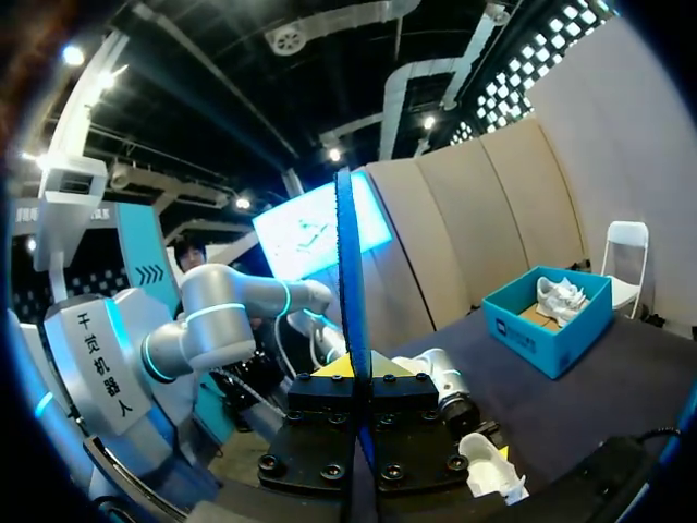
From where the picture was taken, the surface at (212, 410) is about 1.72 metres away.
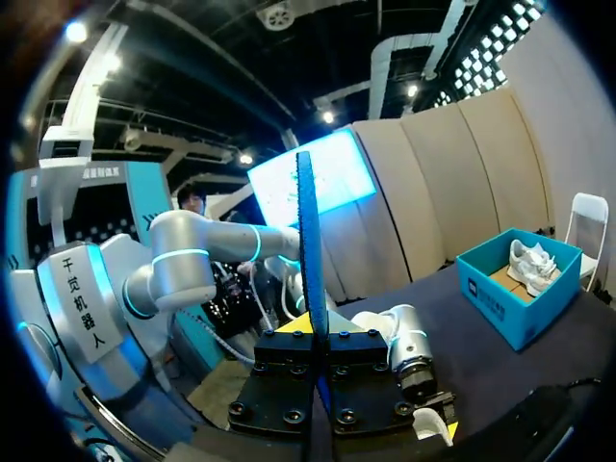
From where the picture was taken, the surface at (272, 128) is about 4.80 metres away.
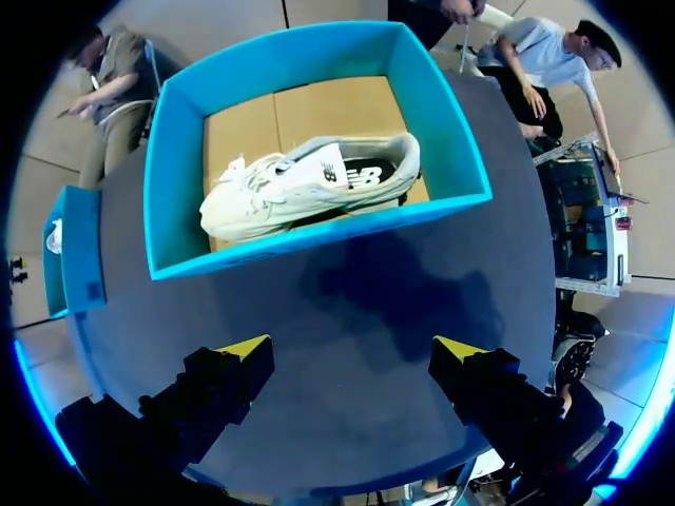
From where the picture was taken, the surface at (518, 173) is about 0.34 metres away.
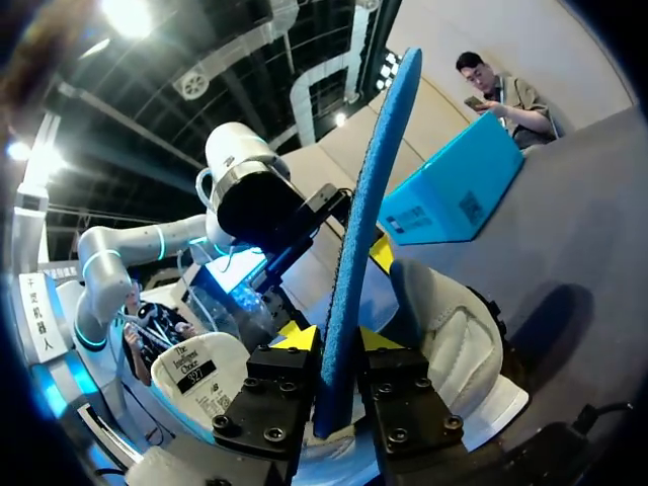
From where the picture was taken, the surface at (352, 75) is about 4.31 metres away.
